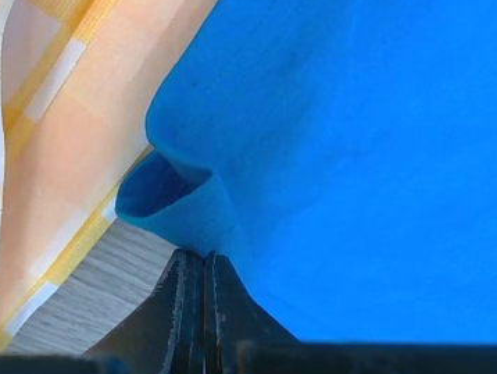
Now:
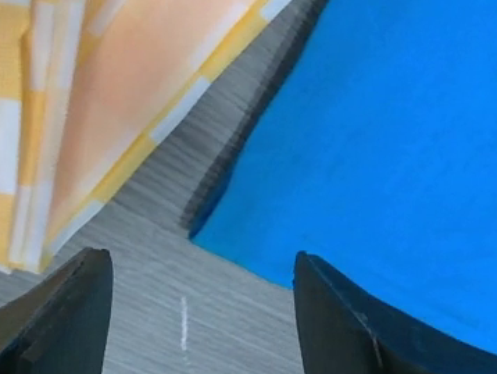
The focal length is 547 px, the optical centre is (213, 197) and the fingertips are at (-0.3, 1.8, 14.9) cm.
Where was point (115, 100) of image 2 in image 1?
[62, 182]
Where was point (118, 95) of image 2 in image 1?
[65, 177]
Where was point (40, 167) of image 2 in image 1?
out of view
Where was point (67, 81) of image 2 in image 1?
out of view
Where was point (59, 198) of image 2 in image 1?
[11, 282]
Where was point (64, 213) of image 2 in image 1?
[19, 296]
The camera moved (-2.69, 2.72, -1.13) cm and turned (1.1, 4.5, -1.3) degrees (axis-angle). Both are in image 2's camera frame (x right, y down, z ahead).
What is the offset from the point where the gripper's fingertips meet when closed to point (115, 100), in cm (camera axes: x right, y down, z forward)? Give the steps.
In image 1: (62, 182)
Lens distortion: small
Without the rotation = (62, 182) rotated by (-1.1, -4.5, 1.3) degrees = (15, 188)
Shift in x = 15 - 115 = -100 px
Pixels from centre = 15 - 213 = -198 px
Depth = (focal length · move right - pixels from centre · move ahead) / shift = (547 · (-2.69) - (-198) · (-1.13)) / (-100) = (-1471.43 - 223.74) / (-100) = -1695.17 / (-100) = 17.0 cm
Right of the camera = (x - centre x) · depth / focal length = (115 - 213) · 17.0 / 547 = -3.0 cm
Down from the camera = (y - centre y) · depth / focal length = (100 - 197) · 17.0 / 547 = -3.0 cm
From the fingertips = (right, down, depth) - fingertips = (-3.0, -3.0, 17.0) - (-0.3, 1.8, 14.9) = (-2.7, -4.8, 2.1) cm
Between the fingers? no
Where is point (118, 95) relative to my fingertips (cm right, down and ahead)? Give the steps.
In image 1: (65, 177)
Lens distortion: small
Without the rotation = (65, 177) rotated by (-1.1, -4.5, 1.3) degrees = (18, 183)
Shift in x = 18 - 118 = -100 px
Pixels from centre = 18 - 213 = -195 px
Depth = (focal length · move right - pixels from centre · move ahead) / shift = (547 · (-2.69) - (-195) · (-1.13)) / (-100) = (-1471.43 - 220.35) / (-100) = -1691.78 / (-100) = 16.9 cm
Right of the camera = (x - centre x) · depth / focal length = (118 - 213) · 16.9 / 547 = -2.9 cm
Down from the camera = (y - centre y) · depth / focal length = (95 - 197) · 16.9 / 547 = -3.2 cm
From the fingertips = (right, down, depth) - fingertips = (-2.9, -3.2, 16.9) - (-0.3, 1.8, 14.9) = (-2.6, -5.0, 2.0) cm
Between the fingers? no
